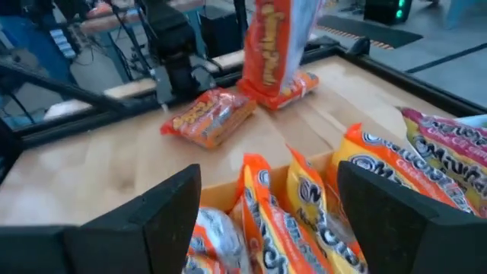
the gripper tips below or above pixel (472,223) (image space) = Above.
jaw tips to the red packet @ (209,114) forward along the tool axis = 313 mm.
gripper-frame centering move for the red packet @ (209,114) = Left 67 mm, then down 56 mm.
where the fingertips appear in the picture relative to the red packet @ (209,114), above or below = Below.
